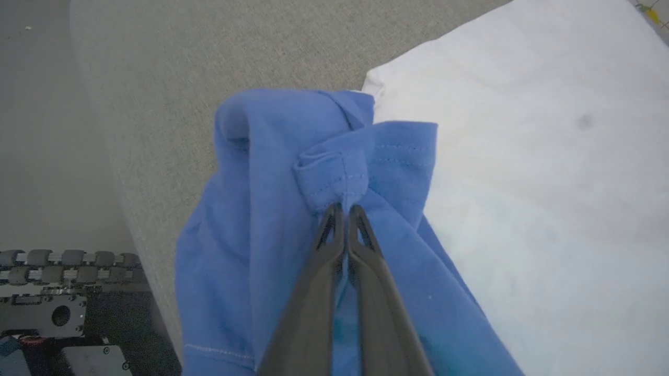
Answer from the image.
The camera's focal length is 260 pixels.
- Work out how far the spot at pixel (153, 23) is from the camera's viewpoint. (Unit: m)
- 0.197 m
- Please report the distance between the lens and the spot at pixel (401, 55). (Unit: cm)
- 17.3 cm
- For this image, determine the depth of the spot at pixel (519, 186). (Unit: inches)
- 5.6 in
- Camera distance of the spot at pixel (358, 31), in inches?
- 7.2 in
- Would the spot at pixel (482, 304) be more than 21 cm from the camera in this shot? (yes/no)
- no
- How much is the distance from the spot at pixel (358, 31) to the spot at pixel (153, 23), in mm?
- 162 mm
